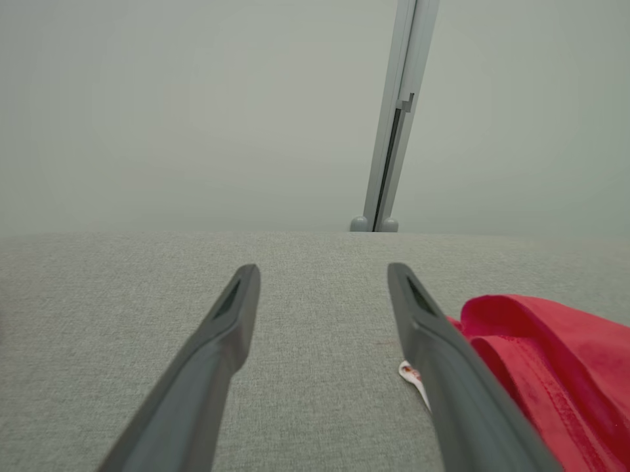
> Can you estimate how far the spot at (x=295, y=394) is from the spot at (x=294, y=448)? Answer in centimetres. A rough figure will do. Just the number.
3
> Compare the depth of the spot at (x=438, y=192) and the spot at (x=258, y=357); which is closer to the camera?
spot at (x=258, y=357)
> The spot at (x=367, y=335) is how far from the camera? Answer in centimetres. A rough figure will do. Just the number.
23
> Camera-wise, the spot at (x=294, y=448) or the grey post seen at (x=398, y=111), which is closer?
spot at (x=294, y=448)
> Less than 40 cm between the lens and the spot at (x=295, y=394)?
Yes.
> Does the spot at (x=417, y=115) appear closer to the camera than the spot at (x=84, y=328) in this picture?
No.
